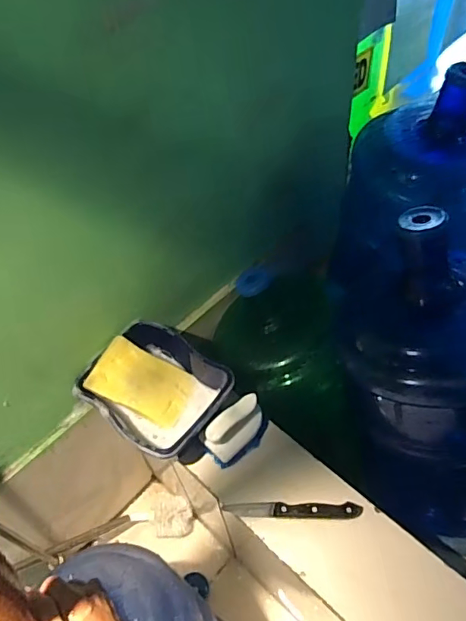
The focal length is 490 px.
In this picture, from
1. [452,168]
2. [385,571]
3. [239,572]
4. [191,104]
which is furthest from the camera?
[239,572]

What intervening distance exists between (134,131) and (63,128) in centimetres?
10.4

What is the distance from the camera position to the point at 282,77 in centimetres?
81.2

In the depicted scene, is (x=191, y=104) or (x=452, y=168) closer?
(x=191, y=104)

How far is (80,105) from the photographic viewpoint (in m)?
0.549

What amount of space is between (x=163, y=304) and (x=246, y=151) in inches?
11.73

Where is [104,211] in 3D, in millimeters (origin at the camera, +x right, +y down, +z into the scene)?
(-178, -137, 676)

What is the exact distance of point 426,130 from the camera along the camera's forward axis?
2.481 ft

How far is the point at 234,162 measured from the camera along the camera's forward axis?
2.716 feet

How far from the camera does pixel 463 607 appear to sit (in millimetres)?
579

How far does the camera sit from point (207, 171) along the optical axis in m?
0.786

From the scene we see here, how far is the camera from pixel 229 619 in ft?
3.012

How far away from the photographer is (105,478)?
1050 millimetres

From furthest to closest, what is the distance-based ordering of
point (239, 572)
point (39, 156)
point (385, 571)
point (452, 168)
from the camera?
point (239, 572) → point (452, 168) → point (385, 571) → point (39, 156)

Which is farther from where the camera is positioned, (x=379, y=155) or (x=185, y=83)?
(x=379, y=155)

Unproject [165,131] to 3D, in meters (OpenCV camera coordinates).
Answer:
(-0.093, -0.245, 0.671)

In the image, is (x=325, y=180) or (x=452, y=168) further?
(x=325, y=180)

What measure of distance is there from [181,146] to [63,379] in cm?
39.0

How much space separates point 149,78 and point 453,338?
0.487 m

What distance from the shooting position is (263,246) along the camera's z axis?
3.101ft

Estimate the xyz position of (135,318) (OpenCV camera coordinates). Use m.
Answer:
(-0.160, 0.013, 0.806)

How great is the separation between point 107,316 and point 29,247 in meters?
0.184

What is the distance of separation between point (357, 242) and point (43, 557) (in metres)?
0.789
